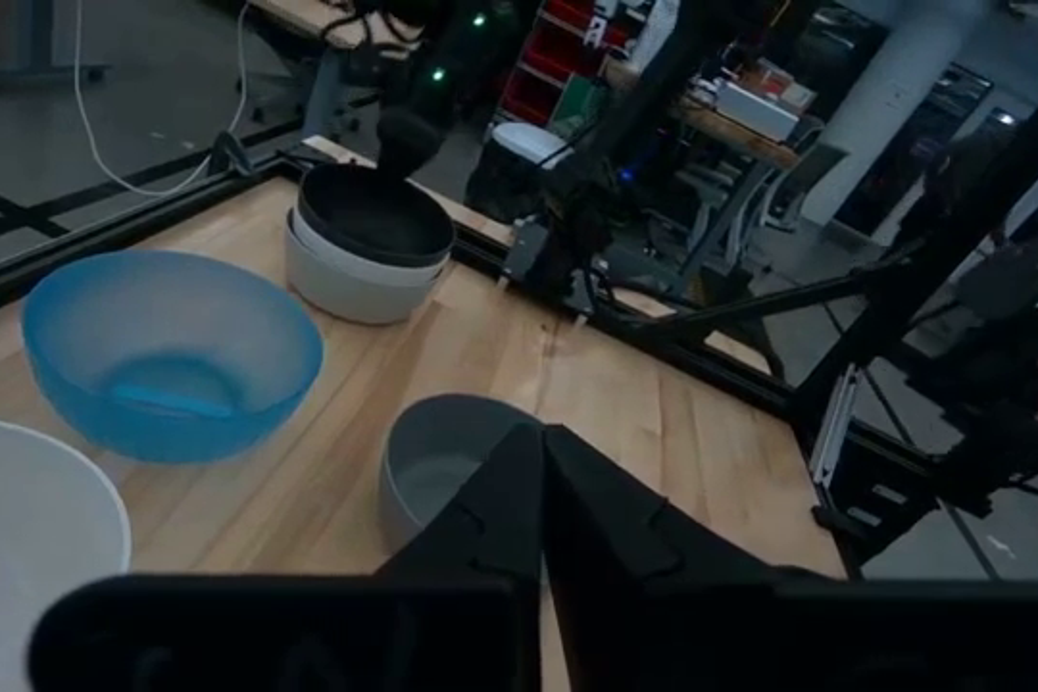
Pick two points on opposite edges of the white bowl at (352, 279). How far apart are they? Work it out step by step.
Real span ≈ 13.1 cm
Edges: (284, 262), (418, 306)
Span in the image = √((418 - 284)² + (306 - 262)²) = 141 px
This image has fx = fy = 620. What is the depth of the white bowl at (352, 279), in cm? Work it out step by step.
Depth = focal length · real span / span in the image = 620 · 13.1 / 141 = 57.6 cm
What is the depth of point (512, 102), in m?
3.626
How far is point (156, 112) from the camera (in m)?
2.829
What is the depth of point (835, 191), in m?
4.998
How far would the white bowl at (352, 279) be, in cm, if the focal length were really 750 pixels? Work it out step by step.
Depth = focal length · real span / span in the image = 750 · 13.1 / 141 = 69.7 cm
